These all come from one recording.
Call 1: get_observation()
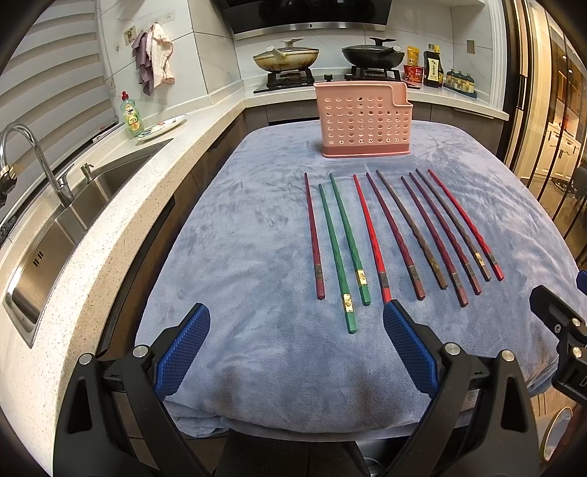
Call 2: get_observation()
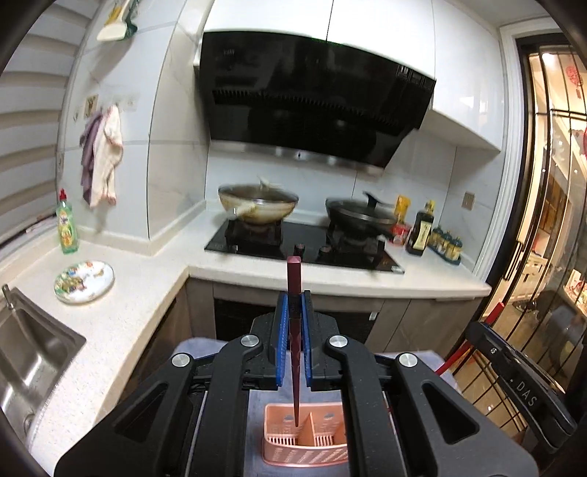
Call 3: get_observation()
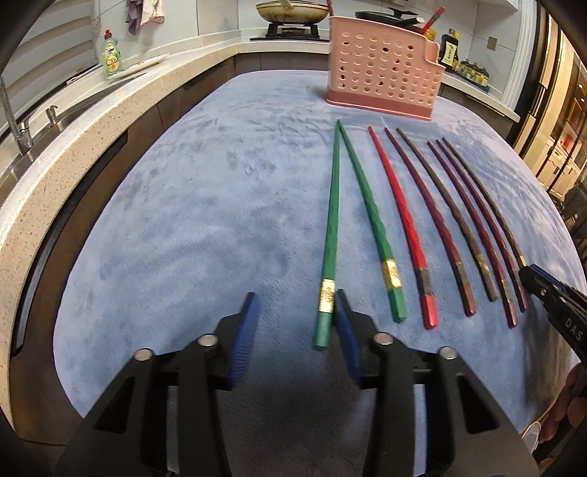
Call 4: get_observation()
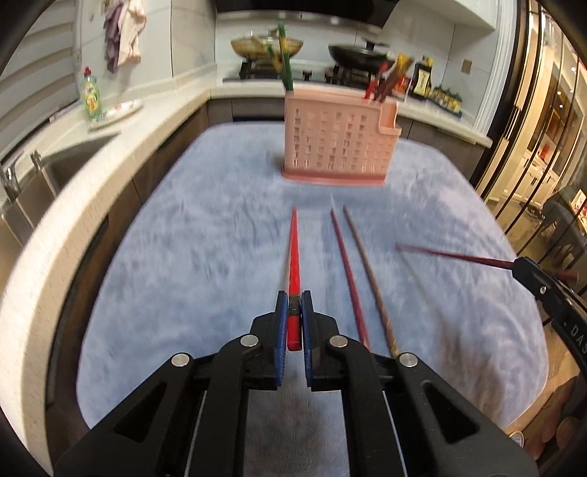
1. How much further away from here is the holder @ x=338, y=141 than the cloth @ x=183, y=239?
The extra depth of the holder @ x=338, y=141 over the cloth @ x=183, y=239 is 4.3 cm.
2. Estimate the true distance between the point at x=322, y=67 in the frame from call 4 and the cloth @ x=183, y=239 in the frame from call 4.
From the point at x=322, y=67 in the frame from call 4 to the cloth @ x=183, y=239 in the frame from call 4 it is 125.9 cm.
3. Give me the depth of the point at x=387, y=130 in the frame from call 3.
The distance between the lens and the point at x=387, y=130 in the frame from call 3 is 24.5 cm.
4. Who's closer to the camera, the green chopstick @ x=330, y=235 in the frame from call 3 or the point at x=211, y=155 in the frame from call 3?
For the green chopstick @ x=330, y=235 in the frame from call 3 versus the point at x=211, y=155 in the frame from call 3, closer to the camera is the green chopstick @ x=330, y=235 in the frame from call 3.
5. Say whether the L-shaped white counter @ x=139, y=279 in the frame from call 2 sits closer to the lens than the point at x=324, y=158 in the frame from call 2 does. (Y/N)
Y
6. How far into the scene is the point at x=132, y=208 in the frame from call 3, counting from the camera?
The z-distance from the camera to the point at x=132, y=208 in the frame from call 3 is 16.4 cm.
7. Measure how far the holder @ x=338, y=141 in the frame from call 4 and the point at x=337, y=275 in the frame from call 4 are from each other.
The segment joining the holder @ x=338, y=141 in the frame from call 4 and the point at x=337, y=275 in the frame from call 4 has a length of 19.5 cm.
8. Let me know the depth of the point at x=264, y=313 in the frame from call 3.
The z-distance from the camera to the point at x=264, y=313 in the frame from call 3 is 11.8 cm.
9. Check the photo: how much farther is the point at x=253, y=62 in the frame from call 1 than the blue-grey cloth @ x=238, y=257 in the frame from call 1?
Along the viewing axis, the point at x=253, y=62 in the frame from call 1 lies beyond the blue-grey cloth @ x=238, y=257 in the frame from call 1 by 79.6 cm.
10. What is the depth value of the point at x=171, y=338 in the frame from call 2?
The image puts the point at x=171, y=338 in the frame from call 2 at a depth of 52.7 cm.
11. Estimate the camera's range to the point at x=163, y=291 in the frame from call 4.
The image puts the point at x=163, y=291 in the frame from call 4 at a depth of 21.6 cm.
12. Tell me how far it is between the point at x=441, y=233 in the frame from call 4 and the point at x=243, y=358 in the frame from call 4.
The straight-line distance between the point at x=441, y=233 in the frame from call 4 and the point at x=243, y=358 in the frame from call 4 is 34.7 cm.
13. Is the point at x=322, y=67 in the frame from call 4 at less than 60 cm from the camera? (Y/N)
N
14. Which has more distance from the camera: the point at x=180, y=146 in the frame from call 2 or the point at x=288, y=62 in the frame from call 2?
Of the two, the point at x=288, y=62 in the frame from call 2 and the point at x=180, y=146 in the frame from call 2, the farther is the point at x=180, y=146 in the frame from call 2.
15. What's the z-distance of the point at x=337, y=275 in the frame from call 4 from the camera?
The z-distance from the camera to the point at x=337, y=275 in the frame from call 4 is 24.8 cm.
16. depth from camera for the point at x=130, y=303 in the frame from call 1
In camera coordinates, the point at x=130, y=303 in the frame from call 1 has a depth of 22.8 cm.
